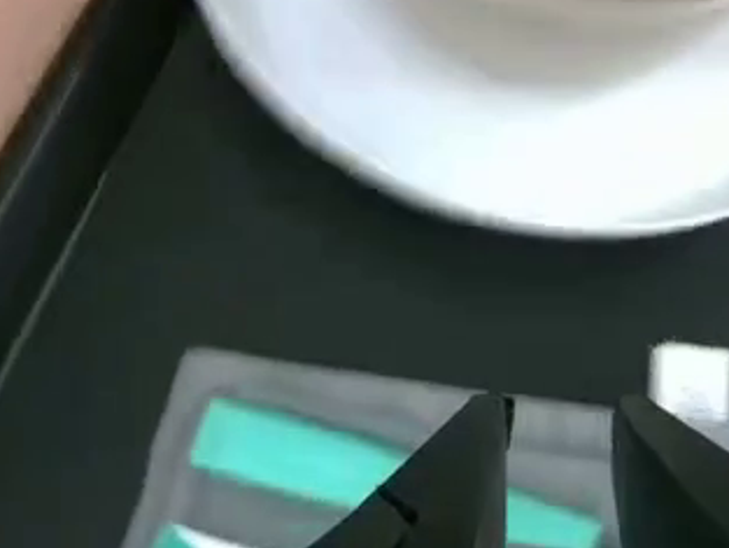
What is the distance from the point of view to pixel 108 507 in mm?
219

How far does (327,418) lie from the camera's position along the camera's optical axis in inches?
8.67

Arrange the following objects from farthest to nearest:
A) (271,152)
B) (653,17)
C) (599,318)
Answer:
(271,152)
(599,318)
(653,17)

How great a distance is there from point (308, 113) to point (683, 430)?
175 millimetres

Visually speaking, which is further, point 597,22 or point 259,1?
point 259,1

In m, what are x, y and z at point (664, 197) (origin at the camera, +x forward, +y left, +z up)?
(0.234, -0.097, 0.025)

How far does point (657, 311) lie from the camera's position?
0.769 ft

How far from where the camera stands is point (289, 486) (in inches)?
8.09

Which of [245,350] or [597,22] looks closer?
[597,22]

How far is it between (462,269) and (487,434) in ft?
0.51

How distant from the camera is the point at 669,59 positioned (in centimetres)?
23.7

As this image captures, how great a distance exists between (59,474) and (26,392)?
26mm

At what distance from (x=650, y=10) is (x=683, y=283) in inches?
3.57

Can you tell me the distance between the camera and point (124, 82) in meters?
0.27

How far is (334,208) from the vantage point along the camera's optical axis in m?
0.25

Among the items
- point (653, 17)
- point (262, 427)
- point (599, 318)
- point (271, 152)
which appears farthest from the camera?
point (271, 152)

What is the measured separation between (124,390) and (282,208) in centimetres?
7.2

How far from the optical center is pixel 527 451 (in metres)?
0.21

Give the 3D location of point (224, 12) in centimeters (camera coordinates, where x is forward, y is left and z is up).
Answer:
(25.0, 4.1, 8.0)

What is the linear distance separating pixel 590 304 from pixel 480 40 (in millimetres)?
88

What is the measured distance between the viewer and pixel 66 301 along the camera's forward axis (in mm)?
244

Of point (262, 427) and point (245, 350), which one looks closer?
point (262, 427)

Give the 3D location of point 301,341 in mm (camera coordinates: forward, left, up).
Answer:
(236, 18, -21)
